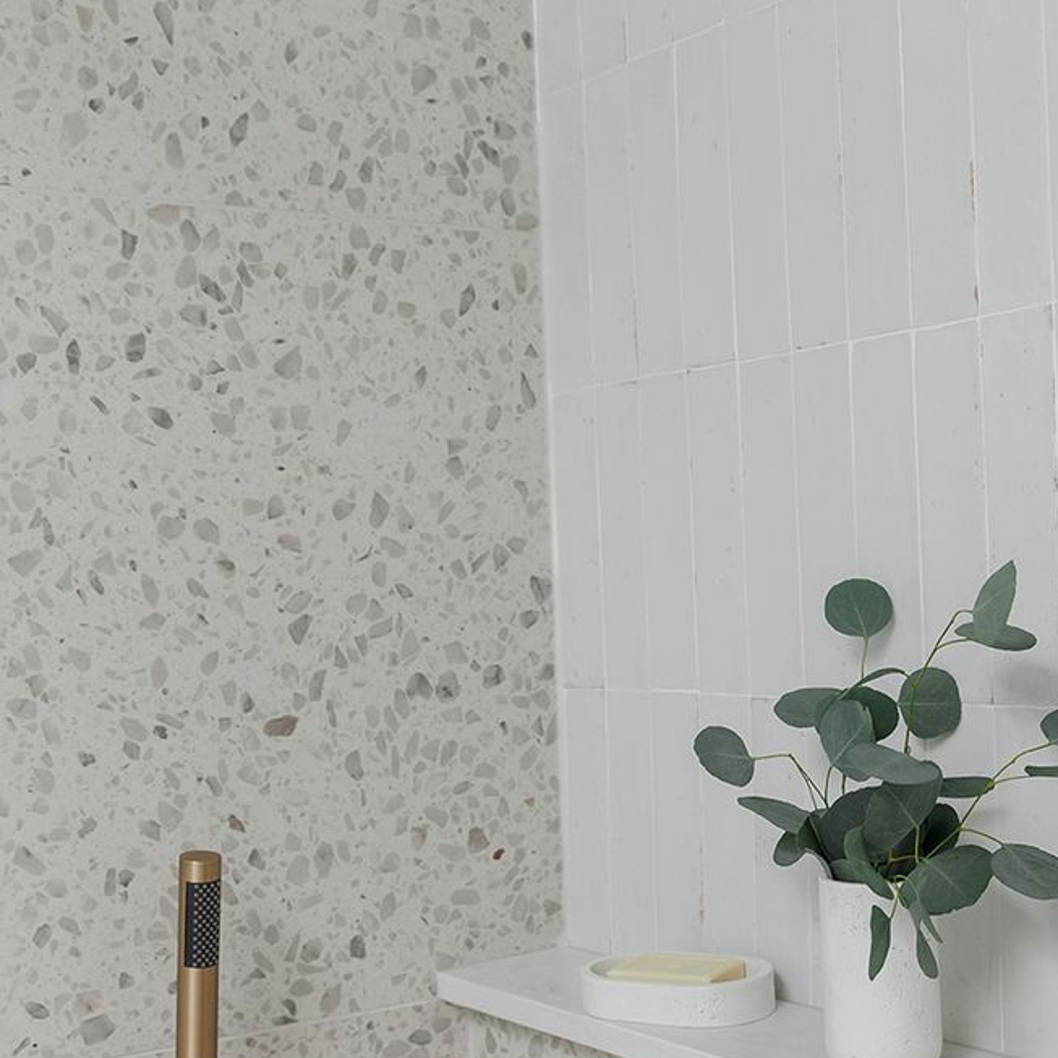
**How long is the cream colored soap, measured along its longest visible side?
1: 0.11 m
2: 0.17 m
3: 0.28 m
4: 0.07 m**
1: 0.11 m

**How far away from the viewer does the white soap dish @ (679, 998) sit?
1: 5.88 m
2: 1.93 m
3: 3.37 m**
2: 1.93 m

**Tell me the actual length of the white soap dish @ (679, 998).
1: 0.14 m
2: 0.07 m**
1: 0.14 m

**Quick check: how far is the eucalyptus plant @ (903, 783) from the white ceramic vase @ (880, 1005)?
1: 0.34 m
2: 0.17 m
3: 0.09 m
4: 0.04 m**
2: 0.17 m

